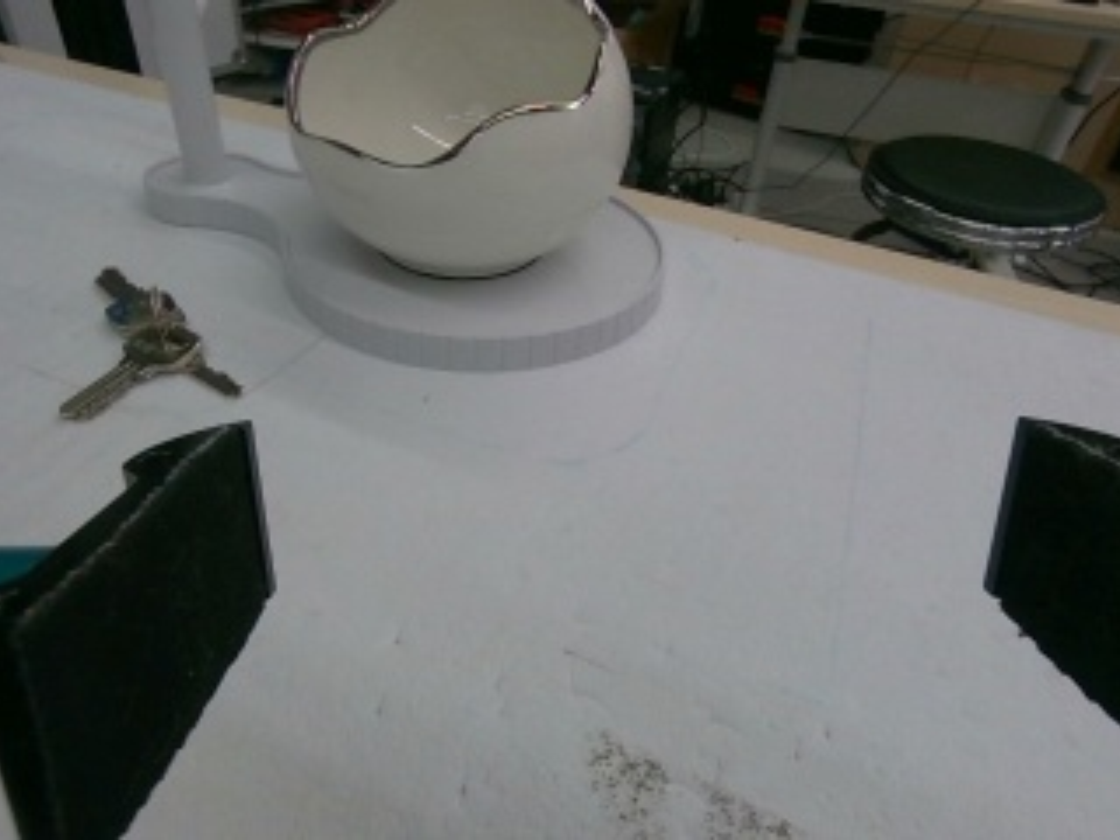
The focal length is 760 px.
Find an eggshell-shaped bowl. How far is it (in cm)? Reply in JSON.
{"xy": [460, 96], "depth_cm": 34.0}
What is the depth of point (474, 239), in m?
0.274
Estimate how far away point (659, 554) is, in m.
0.222
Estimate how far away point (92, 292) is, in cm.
30.6
